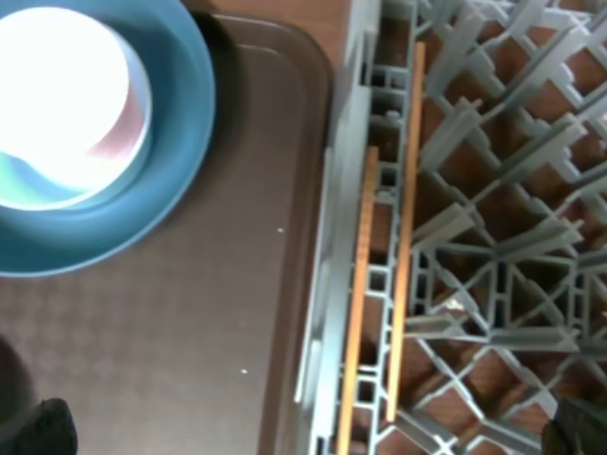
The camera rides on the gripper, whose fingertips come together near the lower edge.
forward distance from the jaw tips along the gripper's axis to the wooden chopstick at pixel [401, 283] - 7.3 inches.
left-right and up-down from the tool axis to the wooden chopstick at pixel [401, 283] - Right: 2.3 inches, down: 2.3 inches.
